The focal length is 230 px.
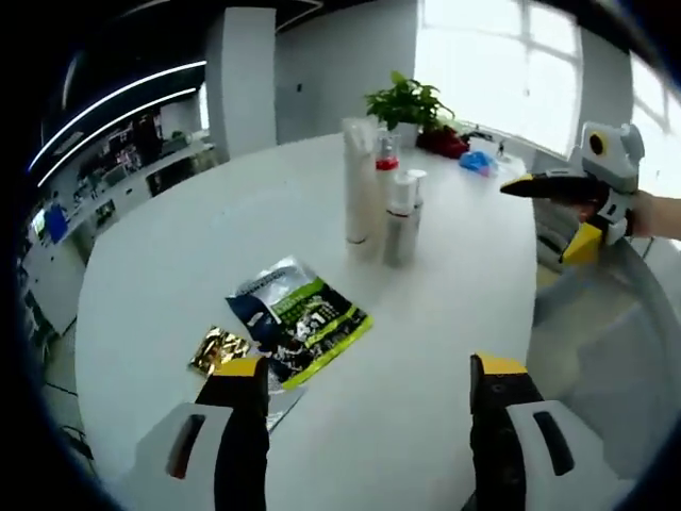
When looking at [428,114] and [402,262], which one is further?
[428,114]

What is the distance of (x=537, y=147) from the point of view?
4.658 feet

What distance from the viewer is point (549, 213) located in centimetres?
106.8

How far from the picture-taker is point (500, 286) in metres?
0.28

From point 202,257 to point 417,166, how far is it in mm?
680

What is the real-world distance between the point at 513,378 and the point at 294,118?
11.787ft

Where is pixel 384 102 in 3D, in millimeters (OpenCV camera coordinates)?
(99, -717, 826)

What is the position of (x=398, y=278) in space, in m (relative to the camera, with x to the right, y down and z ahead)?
(0.047, 0.021, 0.291)

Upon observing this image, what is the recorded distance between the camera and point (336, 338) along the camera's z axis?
8.65 inches

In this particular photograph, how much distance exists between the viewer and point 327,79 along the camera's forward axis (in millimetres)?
2136

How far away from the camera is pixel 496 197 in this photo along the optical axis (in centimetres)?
54.7

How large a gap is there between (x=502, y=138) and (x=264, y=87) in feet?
8.80

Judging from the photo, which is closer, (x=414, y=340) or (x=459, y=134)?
(x=414, y=340)

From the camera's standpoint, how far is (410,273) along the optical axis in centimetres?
29.9

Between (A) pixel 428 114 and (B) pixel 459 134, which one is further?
(B) pixel 459 134

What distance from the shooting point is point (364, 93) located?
2075mm

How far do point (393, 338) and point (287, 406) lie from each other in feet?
0.41

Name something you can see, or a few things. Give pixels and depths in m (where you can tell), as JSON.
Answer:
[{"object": "potted plant", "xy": [407, 103], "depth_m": 0.800}, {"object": "small gold packet", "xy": [218, 348], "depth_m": 0.196}, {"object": "white table", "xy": [160, 266]}, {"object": "red collar", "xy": [386, 164], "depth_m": 0.266}, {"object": "tall white tube", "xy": [359, 182], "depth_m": 0.241}]
